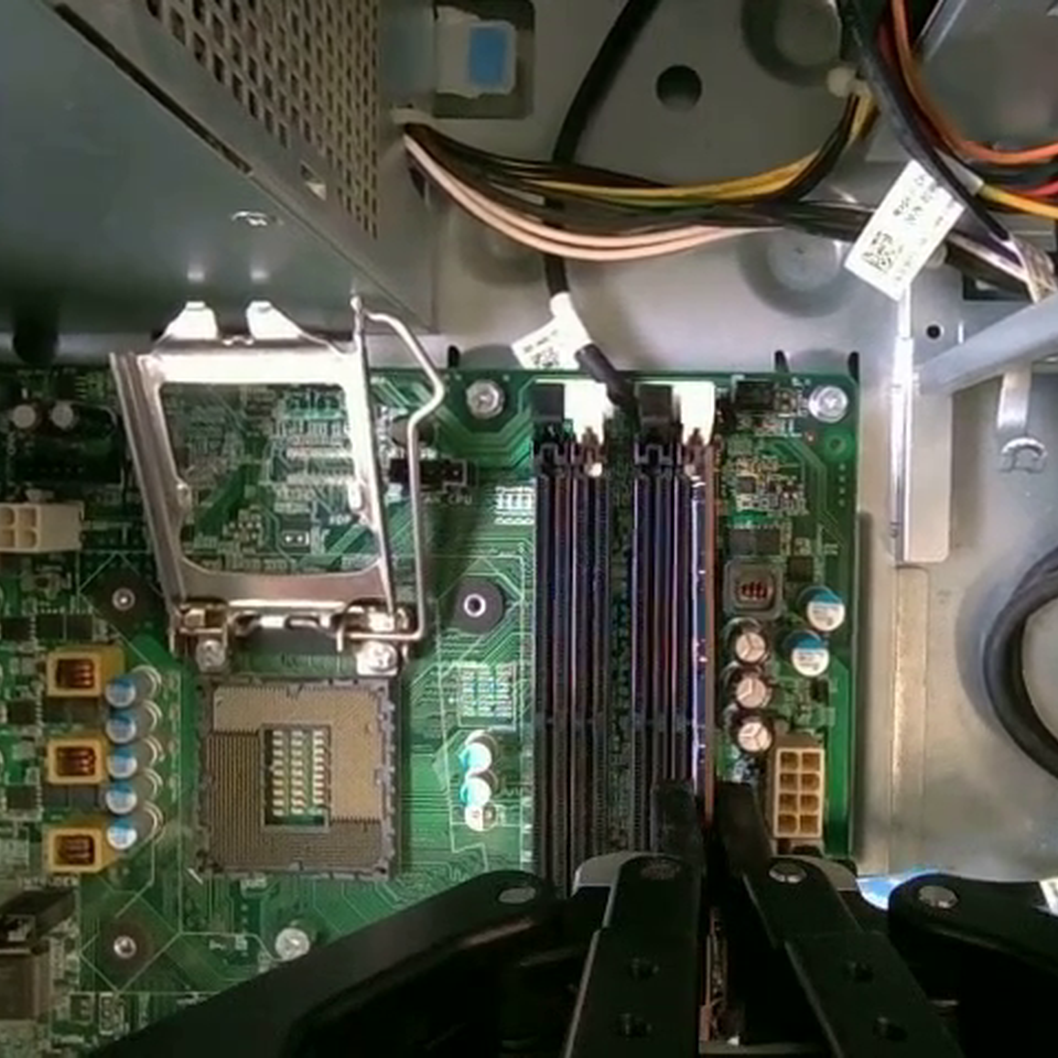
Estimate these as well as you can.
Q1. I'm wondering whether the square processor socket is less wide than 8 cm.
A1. yep

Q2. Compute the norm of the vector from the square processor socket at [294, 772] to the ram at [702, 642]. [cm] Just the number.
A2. 9.1

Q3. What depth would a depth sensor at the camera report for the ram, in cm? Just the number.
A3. 17.2

